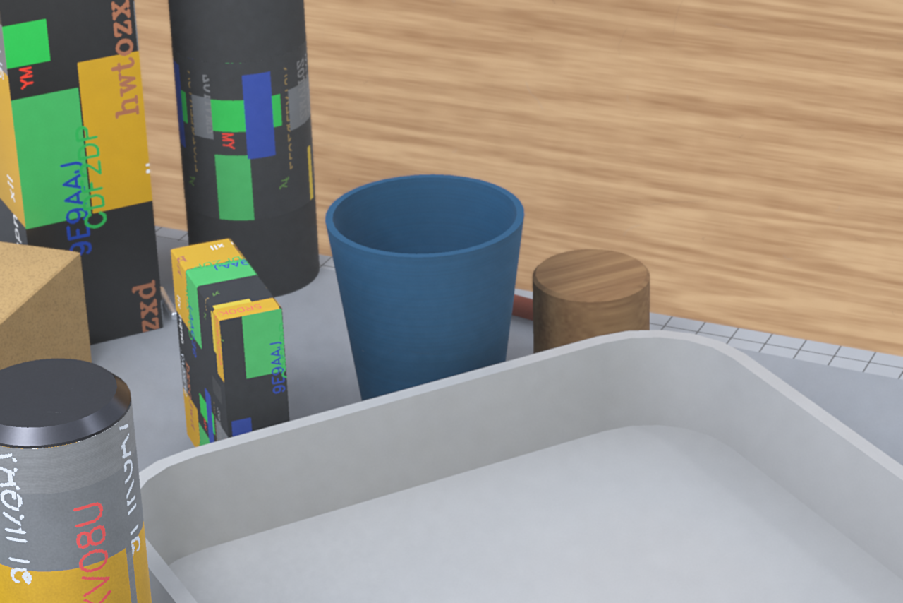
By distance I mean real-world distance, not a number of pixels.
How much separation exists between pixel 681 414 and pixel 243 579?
7.86 inches

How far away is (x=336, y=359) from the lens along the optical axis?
3.488 ft

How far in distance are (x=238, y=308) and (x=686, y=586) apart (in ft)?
0.643

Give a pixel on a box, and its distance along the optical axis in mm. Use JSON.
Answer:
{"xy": [228, 344], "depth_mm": 918}

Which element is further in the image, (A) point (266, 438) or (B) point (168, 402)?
(B) point (168, 402)

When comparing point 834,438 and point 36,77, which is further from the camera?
point 36,77

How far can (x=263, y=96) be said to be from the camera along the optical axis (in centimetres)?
107.5

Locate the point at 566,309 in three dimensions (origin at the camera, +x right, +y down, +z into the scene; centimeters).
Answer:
(4.7, 0.3, 100.3)

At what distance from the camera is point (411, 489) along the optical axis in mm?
957

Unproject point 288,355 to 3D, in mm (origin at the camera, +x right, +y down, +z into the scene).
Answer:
(-71, 24, 1067)

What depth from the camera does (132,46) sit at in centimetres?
103.3

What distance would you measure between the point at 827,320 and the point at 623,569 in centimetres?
59.4

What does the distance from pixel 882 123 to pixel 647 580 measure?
1.870ft

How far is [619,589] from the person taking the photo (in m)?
0.890

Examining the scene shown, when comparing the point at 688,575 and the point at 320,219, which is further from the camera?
the point at 320,219

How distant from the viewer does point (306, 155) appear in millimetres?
1105

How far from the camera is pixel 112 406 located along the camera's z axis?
0.756 metres

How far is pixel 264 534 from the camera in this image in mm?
930
